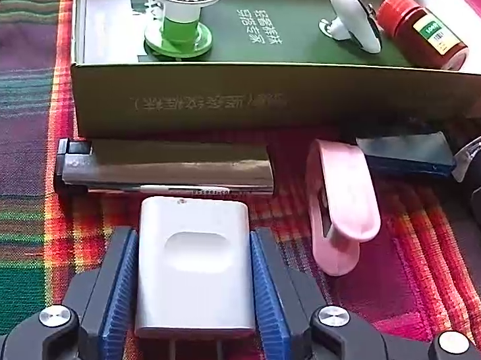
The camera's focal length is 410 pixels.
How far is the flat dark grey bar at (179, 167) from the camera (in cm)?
14.5
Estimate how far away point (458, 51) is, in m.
0.18
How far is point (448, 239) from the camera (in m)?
0.14
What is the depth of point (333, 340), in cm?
7.1
